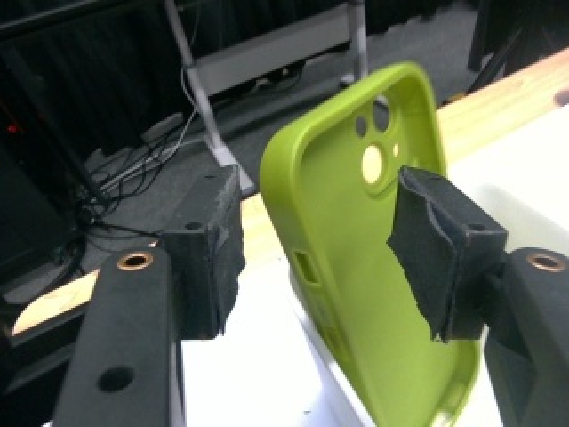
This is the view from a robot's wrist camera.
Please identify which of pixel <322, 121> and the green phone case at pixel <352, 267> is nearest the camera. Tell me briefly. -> pixel <322, 121>
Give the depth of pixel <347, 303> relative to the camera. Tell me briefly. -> 11.5 centimeters or so.
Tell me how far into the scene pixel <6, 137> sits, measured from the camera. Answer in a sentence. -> Pixel <6, 137> sits about 110.9 centimeters away.
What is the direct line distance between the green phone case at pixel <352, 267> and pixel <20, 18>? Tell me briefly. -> 90.6 centimeters or so.
